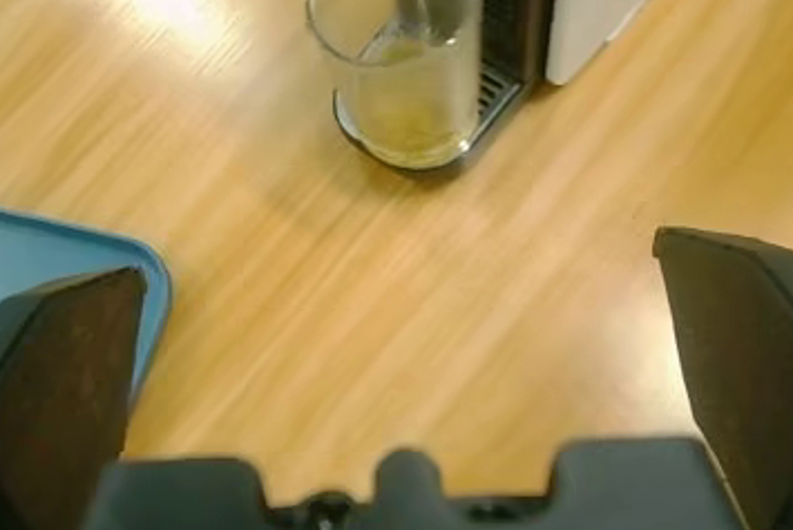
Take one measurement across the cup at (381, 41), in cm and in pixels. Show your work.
Real size ≈ 6.9 cm
Opposite edges: (318, 39), (479, 46)
Size in pixels = √((479 − 318)² + (46 − 39)²) = 161 px
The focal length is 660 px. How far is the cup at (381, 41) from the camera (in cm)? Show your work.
Depth = focal length × real size / size in pixels = 660 × 6.9 / 161 = 28.3 cm
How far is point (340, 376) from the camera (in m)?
0.333
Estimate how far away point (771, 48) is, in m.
0.359
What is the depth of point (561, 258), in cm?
33.8
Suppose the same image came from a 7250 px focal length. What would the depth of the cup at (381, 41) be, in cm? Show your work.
Depth = focal length × real size / size in pixels = 7250 × 6.9 / 161 = 310.7 cm
